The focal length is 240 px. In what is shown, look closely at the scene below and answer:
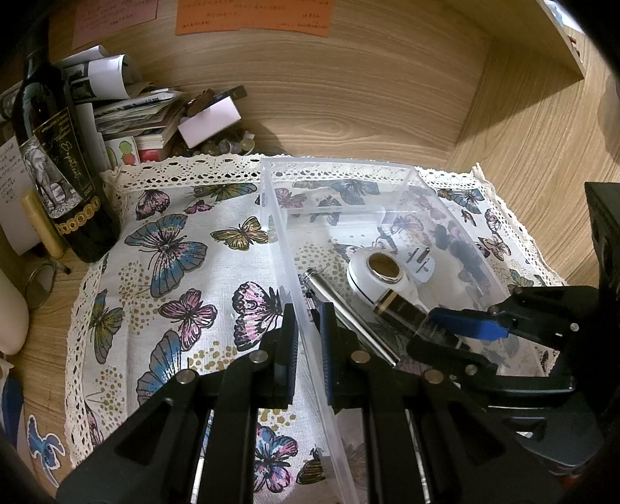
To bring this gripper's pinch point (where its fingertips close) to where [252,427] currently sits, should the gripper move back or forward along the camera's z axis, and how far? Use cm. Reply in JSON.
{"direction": "back", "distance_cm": 8.1}

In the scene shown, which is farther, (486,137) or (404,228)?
(486,137)

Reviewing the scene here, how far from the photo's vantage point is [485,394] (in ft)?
0.25

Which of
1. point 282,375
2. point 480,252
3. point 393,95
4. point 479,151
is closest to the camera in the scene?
point 282,375

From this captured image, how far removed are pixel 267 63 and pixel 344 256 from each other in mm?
278

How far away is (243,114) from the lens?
0.977ft

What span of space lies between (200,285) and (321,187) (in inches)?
5.71

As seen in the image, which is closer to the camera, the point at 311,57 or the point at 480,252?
the point at 480,252

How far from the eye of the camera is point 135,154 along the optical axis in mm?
190

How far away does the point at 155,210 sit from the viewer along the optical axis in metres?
0.22

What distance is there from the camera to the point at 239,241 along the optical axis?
22.2cm

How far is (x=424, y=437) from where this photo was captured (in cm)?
4.8

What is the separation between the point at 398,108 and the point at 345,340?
0.40 metres

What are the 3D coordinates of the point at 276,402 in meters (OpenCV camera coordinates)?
(-0.011, 0.049, 0.066)

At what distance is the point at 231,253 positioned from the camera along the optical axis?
21.0 centimetres

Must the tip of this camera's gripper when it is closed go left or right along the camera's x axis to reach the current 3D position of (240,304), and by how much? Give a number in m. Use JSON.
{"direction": "left", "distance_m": 0.055}

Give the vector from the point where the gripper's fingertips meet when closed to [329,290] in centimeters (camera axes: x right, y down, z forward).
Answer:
(1.6, -0.3, 5.7)

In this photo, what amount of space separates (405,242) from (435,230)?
0.05 metres

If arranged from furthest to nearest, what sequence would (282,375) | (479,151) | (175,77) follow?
1. (479,151)
2. (175,77)
3. (282,375)

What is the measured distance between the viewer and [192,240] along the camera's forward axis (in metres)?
0.21

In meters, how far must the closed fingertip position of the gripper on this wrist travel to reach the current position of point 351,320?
0.06

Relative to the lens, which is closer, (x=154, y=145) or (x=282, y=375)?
(x=282, y=375)

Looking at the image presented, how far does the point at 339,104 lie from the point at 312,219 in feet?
0.69

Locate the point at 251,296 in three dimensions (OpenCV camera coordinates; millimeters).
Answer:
(-47, 37, 186)

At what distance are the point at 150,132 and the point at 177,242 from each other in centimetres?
12.9

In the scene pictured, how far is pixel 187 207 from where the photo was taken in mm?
232

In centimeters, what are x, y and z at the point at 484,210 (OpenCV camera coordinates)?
(32.1, -7.4, 34.9)
